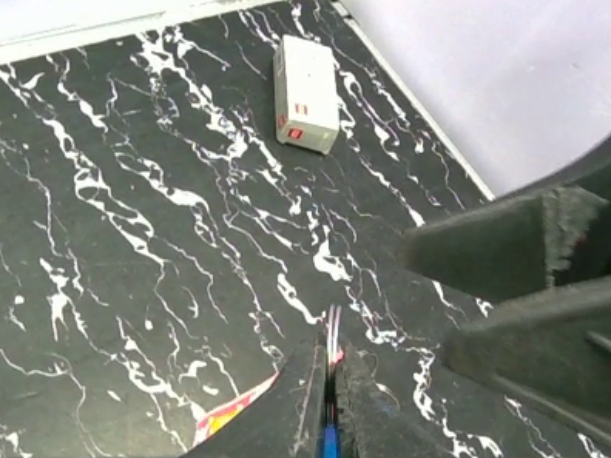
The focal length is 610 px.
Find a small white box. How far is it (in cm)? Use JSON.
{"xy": [306, 96], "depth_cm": 58.8}
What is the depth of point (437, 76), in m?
0.739
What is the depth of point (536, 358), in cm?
15.0
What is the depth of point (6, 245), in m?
0.438
